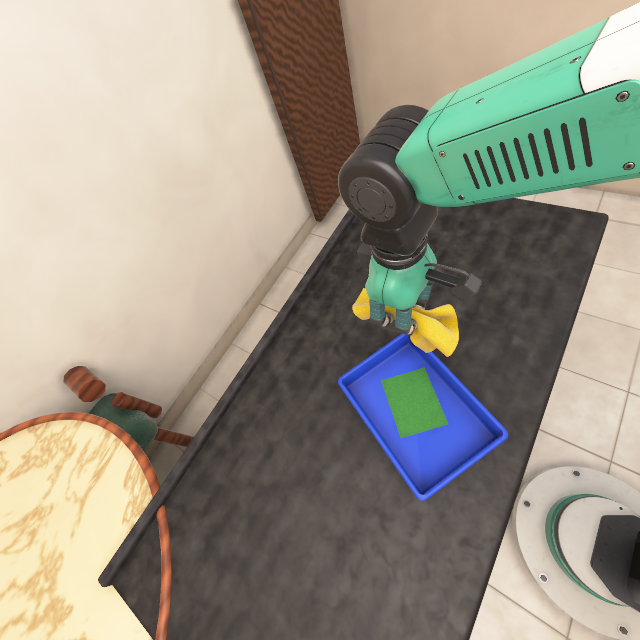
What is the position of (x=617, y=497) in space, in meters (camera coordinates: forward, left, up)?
(1.111, -1.041, -0.621)

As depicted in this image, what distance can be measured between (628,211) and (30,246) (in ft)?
8.533

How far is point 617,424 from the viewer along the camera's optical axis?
1.245 m

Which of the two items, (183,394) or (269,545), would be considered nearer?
(269,545)

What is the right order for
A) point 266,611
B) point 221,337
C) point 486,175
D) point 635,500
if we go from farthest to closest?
point 221,337 > point 635,500 > point 266,611 > point 486,175

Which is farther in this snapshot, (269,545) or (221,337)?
(221,337)

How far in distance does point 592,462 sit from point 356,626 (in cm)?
115.4

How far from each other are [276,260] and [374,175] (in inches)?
70.95

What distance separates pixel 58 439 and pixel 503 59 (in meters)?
2.355

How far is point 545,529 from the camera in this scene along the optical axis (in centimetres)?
111.7

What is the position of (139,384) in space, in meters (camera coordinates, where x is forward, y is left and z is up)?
(1.473, 0.837, -0.299)

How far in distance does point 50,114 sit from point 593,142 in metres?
1.266

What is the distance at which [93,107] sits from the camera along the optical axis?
972 millimetres

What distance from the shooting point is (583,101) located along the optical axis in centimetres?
13.9

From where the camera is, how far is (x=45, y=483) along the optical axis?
895 mm

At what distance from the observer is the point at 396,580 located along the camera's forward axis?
60.2cm

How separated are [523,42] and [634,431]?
1703 millimetres

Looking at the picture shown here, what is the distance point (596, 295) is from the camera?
149.4cm

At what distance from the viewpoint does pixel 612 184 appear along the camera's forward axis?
1695mm

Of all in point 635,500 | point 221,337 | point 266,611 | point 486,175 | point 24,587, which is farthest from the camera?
point 221,337

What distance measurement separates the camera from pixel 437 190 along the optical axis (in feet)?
0.728

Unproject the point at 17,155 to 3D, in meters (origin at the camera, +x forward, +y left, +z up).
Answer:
(0.873, 0.831, 0.452)

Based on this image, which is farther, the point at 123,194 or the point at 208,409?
the point at 208,409
